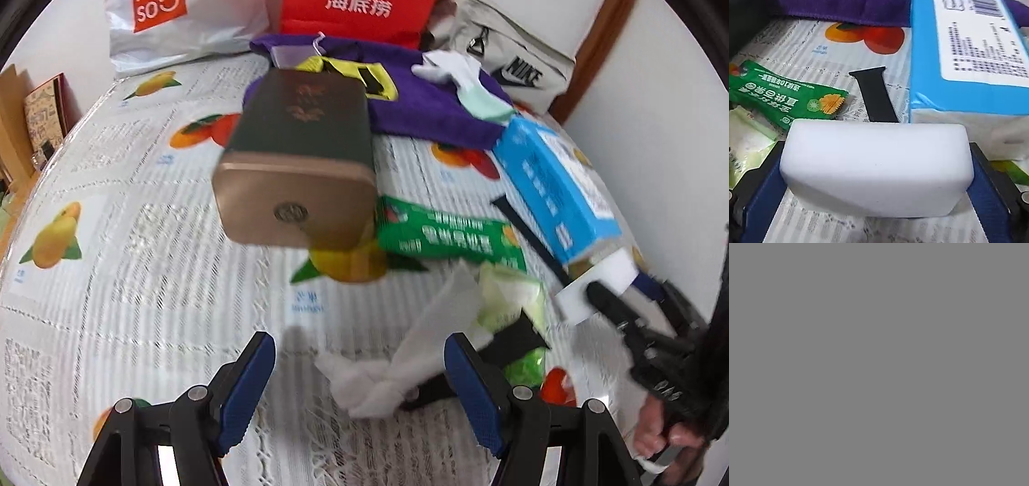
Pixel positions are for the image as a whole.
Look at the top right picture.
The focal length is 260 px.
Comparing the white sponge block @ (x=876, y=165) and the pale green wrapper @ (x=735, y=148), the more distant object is the pale green wrapper.
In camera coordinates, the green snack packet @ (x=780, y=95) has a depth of 199 mm.
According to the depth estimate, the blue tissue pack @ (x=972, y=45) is 153 mm from the camera.
